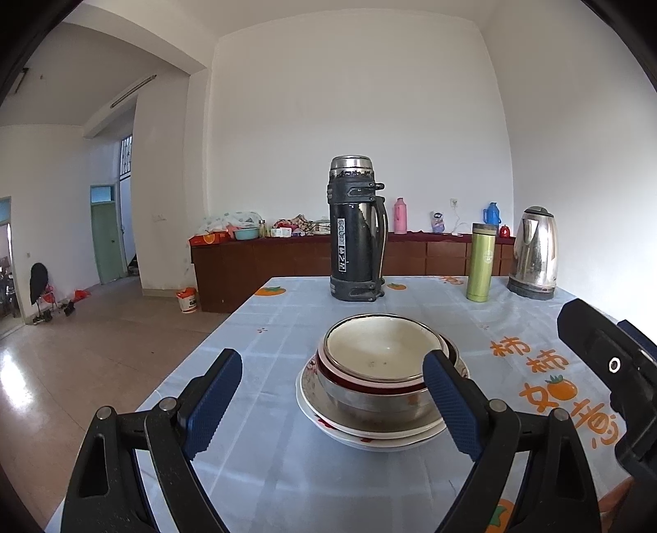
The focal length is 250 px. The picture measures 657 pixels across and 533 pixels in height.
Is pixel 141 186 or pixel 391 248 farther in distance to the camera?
pixel 141 186

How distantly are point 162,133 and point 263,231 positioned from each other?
2.31m

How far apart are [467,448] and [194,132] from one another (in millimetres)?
3565

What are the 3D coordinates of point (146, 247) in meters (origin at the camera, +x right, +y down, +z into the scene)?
(-2.737, -0.517, 2.990)

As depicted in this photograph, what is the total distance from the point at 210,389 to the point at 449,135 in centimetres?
294.8

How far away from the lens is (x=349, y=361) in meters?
0.24

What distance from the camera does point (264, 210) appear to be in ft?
8.75

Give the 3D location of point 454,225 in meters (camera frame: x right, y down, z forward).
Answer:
(1.316, -0.609, 2.426)

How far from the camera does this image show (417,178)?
2.35 m

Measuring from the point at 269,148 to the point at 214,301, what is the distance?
1799 millimetres

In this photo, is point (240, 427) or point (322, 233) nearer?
point (240, 427)

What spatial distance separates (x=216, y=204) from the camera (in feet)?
8.92

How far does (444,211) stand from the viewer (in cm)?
240.3

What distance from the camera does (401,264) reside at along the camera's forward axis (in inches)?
88.11

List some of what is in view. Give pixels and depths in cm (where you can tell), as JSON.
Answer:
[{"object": "green door", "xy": [106, 242]}, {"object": "long dark wooden sideboard", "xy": [263, 263], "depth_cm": 237.9}, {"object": "blue jug", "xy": [492, 213], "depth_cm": 223.5}, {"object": "tall black flask", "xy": [356, 230], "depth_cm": 53.8}, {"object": "tiled floor", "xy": [82, 349]}, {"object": "green bottle", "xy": [481, 263], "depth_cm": 51.3}]

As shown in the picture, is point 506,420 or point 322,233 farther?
point 322,233

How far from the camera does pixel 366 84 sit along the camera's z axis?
2.12 metres

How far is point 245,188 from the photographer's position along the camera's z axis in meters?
2.62
